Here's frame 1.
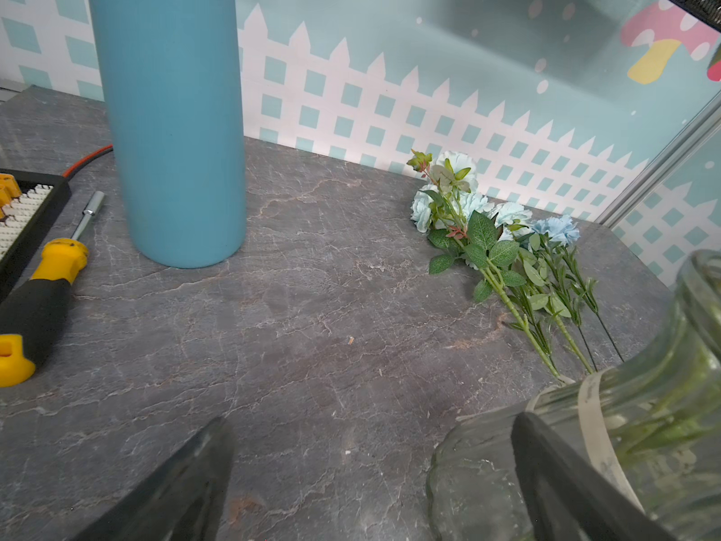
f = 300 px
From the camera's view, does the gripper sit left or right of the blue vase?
right

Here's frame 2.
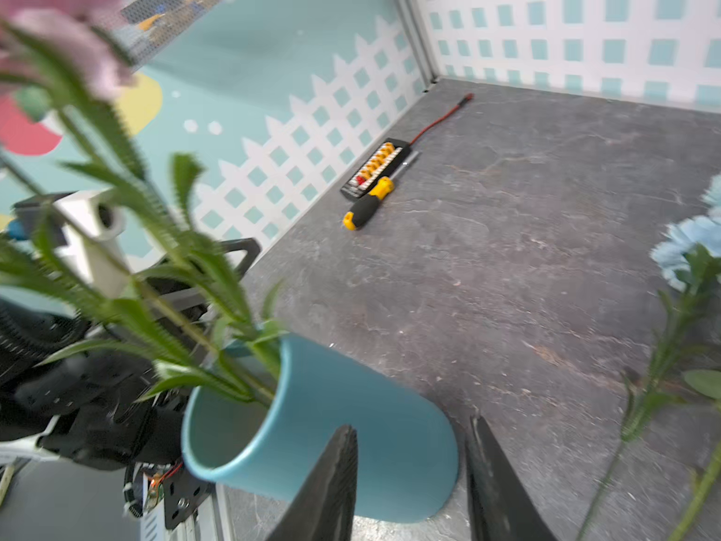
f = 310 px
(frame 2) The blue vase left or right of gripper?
left

